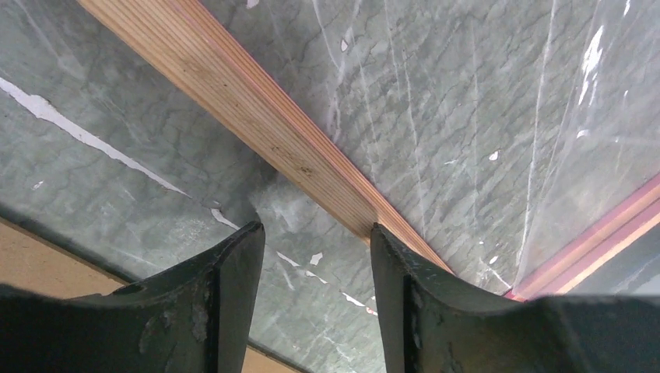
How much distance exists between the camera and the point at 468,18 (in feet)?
0.443

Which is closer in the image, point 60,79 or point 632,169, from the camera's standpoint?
point 60,79

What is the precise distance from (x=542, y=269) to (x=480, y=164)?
0.513 feet

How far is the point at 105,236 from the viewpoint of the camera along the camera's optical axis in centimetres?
13.0

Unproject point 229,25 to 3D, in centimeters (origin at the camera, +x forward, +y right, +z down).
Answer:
(10.7, -3.2, -5.2)

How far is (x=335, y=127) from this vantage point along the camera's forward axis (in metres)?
0.140

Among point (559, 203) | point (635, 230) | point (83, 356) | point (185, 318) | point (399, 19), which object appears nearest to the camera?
point (83, 356)

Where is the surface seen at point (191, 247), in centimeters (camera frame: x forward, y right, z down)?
(14.6, -6.0, 2.6)

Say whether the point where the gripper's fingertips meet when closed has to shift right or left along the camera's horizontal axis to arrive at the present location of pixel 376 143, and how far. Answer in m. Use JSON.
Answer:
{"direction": "right", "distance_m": 0.027}

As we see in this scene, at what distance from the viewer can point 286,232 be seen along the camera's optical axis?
0.161 meters

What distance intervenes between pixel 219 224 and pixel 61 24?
0.279ft

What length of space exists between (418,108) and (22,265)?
0.166 meters

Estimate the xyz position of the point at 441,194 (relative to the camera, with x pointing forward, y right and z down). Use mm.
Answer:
(186, 62, 3)

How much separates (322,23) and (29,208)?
0.120 metres

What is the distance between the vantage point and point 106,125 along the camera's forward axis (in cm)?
11.0

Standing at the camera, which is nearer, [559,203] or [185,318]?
[185,318]

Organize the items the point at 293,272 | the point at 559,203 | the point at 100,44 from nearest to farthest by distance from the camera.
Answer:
the point at 100,44, the point at 293,272, the point at 559,203

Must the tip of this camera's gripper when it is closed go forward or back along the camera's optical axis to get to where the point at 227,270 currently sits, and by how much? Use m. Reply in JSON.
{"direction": "back", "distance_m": 0.053}

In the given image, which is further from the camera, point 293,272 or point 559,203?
point 559,203

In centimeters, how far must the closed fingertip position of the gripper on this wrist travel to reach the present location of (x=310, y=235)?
1.9

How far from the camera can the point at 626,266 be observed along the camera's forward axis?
333 mm

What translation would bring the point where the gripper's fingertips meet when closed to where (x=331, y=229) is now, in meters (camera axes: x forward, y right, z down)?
(0.021, 0.007, 0.003)

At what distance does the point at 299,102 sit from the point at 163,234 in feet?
0.255

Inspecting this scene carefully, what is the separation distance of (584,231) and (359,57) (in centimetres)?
25.7

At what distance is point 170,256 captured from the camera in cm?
14.5

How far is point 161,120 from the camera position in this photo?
0.115 meters

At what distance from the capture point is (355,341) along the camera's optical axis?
23.4 centimetres
